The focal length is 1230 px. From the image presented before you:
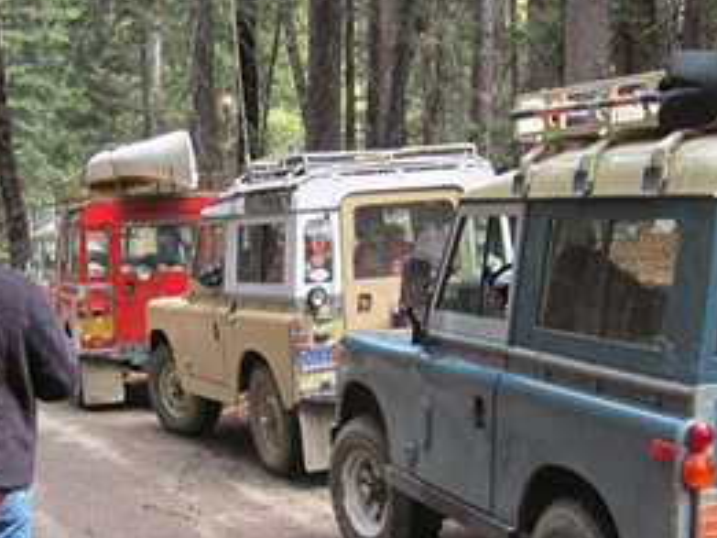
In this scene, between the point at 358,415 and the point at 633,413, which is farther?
the point at 358,415

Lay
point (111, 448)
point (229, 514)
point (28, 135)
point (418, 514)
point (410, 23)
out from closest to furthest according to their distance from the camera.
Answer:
point (418, 514)
point (229, 514)
point (111, 448)
point (410, 23)
point (28, 135)

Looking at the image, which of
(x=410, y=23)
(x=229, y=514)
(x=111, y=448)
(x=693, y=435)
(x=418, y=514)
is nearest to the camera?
(x=693, y=435)

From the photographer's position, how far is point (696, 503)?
13.4 feet

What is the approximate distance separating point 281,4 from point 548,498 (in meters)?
19.6

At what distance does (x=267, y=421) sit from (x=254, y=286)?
107cm

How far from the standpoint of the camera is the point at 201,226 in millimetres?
10921

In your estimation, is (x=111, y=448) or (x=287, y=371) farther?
(x=111, y=448)

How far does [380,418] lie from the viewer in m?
6.98

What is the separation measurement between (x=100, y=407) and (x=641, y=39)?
1038cm

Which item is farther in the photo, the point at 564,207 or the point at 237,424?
the point at 237,424

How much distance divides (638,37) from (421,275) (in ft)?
45.3

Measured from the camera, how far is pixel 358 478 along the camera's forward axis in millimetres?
7169

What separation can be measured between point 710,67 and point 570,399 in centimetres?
134

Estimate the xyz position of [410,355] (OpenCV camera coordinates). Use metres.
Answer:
(0.27, 0.46, 6.45)

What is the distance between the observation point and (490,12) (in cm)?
2522

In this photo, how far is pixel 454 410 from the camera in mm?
5875

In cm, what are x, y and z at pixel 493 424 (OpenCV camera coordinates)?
(60, 69, 549)

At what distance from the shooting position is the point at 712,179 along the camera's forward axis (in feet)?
13.8

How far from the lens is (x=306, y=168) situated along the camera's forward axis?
9353 millimetres

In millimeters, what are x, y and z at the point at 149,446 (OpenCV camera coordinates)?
(-1906, 1619, 11098)

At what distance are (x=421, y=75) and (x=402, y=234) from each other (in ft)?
71.9

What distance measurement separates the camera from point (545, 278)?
531cm
